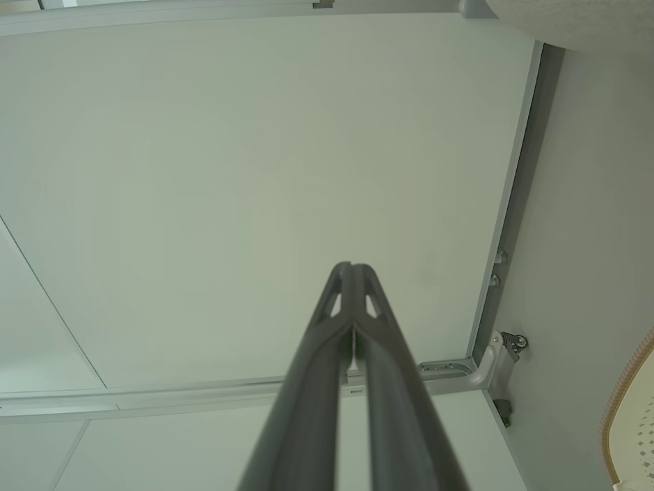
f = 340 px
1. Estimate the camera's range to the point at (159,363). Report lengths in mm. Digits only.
1024
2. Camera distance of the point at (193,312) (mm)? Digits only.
929
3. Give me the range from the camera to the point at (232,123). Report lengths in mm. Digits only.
690
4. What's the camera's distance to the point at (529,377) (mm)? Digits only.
853
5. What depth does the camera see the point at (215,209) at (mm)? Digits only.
779
